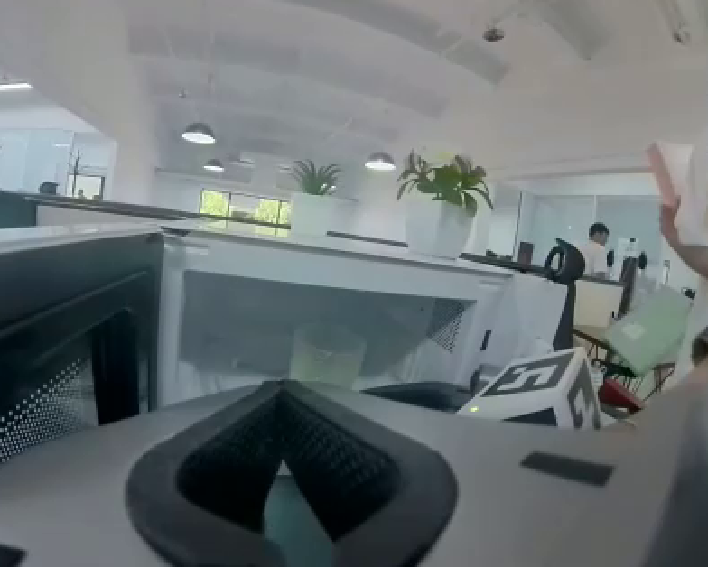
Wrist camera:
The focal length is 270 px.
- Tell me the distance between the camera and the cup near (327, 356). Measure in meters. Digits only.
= 0.26
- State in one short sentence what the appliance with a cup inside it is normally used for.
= It is a microwave, normally used for heating food and drinks.
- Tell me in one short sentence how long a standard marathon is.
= A standard marathon is about 42.2 kilometres long.
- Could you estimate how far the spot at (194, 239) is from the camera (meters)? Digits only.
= 0.17
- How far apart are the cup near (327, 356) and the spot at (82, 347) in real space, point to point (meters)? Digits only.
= 0.20
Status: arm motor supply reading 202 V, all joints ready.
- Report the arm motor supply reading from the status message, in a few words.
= 202 V
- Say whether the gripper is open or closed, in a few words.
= Closed, tips together
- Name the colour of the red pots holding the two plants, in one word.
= White
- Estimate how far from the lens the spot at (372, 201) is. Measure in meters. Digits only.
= 5.35
